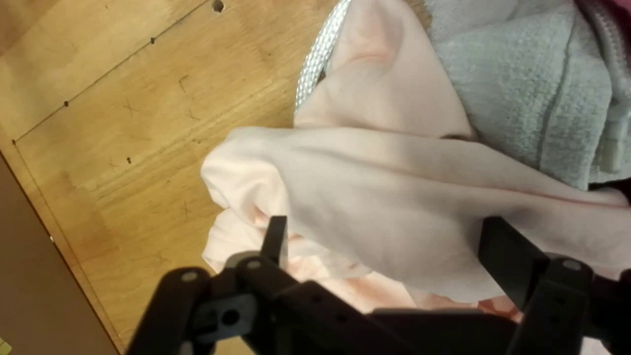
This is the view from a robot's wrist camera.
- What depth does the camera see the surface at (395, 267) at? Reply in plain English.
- Depth: 6.6 inches.
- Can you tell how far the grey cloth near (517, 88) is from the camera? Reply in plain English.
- About 5.5 inches from the camera.
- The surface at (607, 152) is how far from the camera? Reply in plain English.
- The surface at (607, 152) sits about 5.5 inches away.
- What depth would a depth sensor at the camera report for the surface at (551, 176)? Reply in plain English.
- 5.8 inches or so.
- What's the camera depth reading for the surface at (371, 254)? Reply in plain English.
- Close to 6.6 inches.
